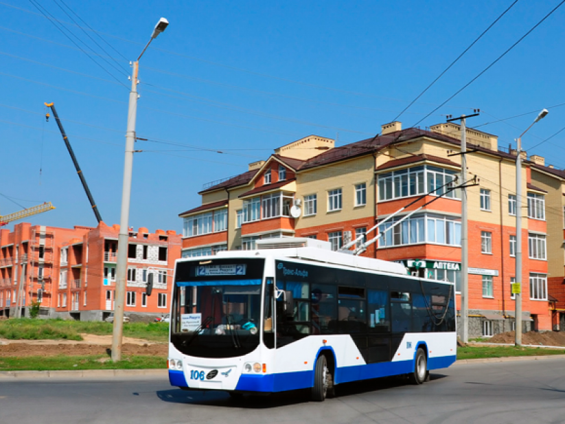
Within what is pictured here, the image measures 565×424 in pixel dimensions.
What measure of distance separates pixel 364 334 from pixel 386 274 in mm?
1979

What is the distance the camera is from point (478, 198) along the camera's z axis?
157 ft

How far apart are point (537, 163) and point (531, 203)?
17.5 metres

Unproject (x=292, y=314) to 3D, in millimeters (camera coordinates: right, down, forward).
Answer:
(190, 1888, 13117)

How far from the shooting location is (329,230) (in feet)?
168

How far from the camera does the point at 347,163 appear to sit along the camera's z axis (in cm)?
5078

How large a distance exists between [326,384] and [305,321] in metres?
1.52

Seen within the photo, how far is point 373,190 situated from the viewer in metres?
48.1

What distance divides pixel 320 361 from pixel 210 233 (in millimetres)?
50127

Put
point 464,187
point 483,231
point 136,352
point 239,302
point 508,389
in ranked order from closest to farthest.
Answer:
point 239,302
point 508,389
point 136,352
point 464,187
point 483,231

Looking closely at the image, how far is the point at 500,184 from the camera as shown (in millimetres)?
49836

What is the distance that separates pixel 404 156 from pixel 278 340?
3625cm

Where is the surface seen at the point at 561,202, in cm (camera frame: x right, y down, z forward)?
(2379, -82, 6052)

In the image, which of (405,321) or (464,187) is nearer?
(405,321)

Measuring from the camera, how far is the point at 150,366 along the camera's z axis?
20799 mm

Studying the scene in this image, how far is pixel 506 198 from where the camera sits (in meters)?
50.1

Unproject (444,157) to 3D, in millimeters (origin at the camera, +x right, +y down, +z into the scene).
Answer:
(10755, -3646, 47182)

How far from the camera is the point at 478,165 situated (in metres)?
48.6

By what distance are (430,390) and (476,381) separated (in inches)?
132

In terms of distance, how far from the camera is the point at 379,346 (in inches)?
642

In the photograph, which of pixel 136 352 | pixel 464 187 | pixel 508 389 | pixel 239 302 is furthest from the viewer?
pixel 464 187

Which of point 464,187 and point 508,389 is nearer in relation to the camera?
point 508,389
